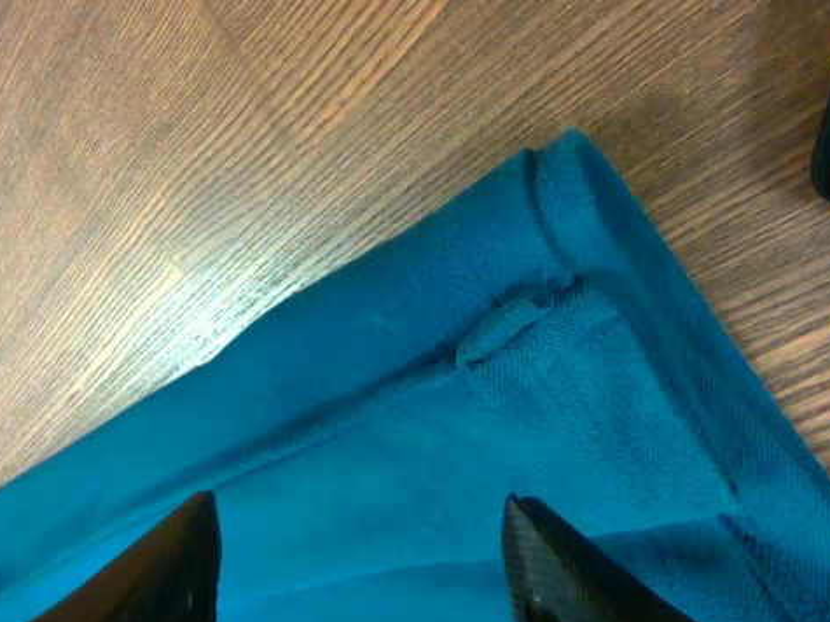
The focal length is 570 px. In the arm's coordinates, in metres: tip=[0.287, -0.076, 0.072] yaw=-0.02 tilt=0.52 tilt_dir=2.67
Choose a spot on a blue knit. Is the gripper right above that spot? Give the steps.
Blue knit: pixel (505, 360)
Spot straight below the gripper: (472, 412)
Offset right in the picture ≈ 0.008 m
Offset up in the picture ≈ 0.015 m
Picture right, in the arm's axes = (cos(yaw), sin(yaw)) = (cos(-0.02), sin(-0.02)) = (1.000, -0.020)
Picture up, in the arm's axes = (-sin(yaw), cos(yaw)) = (0.020, 1.000)
Move = offset right × picture right + offset up × picture up = 0.008 × (1.000, -0.020) + 0.015 × (0.020, 1.000) = (0.008, 0.015) m
Goal = tip + move = (0.287, -0.076) + (0.008, 0.015) = (0.295, -0.061) m
Length of the move = √(0.008² + 0.015²) = 0.017 m
Lined up (within 0.02 m)? 0.017 < 0.02, so yes
